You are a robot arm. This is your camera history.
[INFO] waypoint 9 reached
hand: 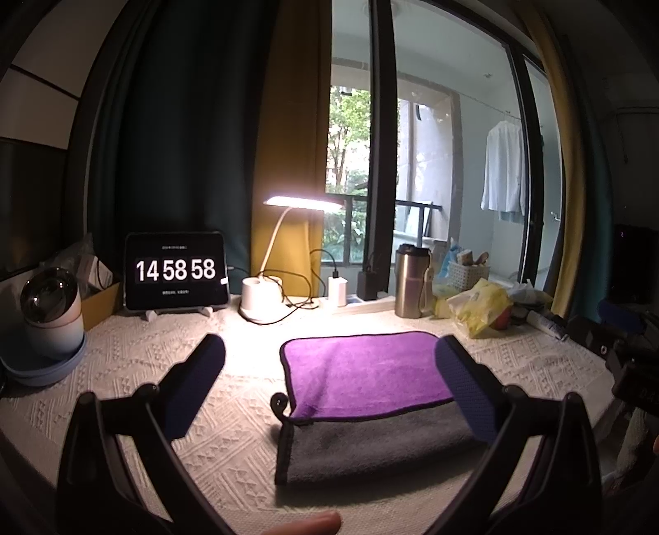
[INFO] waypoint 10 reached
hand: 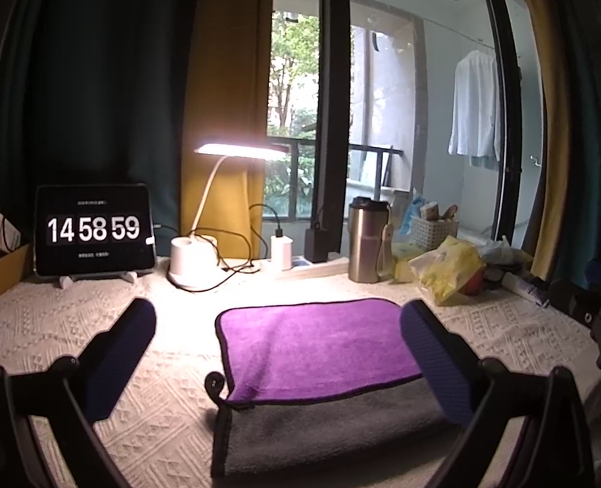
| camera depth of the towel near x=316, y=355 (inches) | 13.4 |
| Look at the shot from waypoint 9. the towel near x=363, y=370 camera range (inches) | 13.6 |
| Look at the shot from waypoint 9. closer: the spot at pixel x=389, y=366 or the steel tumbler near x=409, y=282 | spot at pixel x=389, y=366 |
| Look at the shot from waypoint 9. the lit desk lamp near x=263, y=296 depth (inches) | 20.7 |
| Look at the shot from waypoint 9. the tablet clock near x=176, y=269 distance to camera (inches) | 19.1 |
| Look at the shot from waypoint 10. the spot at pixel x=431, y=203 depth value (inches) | 25.8 |
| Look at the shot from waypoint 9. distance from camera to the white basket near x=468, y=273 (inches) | 23.2 |
